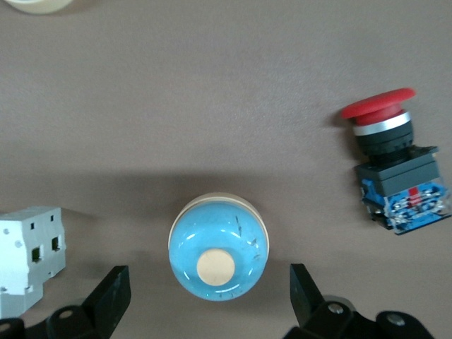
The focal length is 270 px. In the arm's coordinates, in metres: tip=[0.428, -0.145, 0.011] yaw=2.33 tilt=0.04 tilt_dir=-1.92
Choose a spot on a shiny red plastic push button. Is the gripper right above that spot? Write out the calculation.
Shiny red plastic push button: at (377, 109)
Where the gripper would land: (209, 270)
Gap right in the picture: about 0.090 m
Gap up in the picture: about 0.092 m
Picture right, in the arm's axes = (cos(yaw), sin(yaw)) = (cos(2.33), sin(2.33)) = (-0.688, 0.725)
Picture up, in the arm's axes = (-sin(yaw), cos(yaw)) = (-0.725, -0.688)
Move = gap right * picture right + gap up * picture up = 0.090 * (-0.688, 0.725) + 0.092 * (-0.725, -0.688) = (-0.129, 0.002) m
New position = tip + move = (0.428, -0.145) + (-0.129, 0.002) = (0.299, -0.143) m
Distance to move = sqrt((-0.129)^2 + 0.002^2) = 0.129 m
Lined up (within 0.02 m)? 0.129 >= 0.02, so no
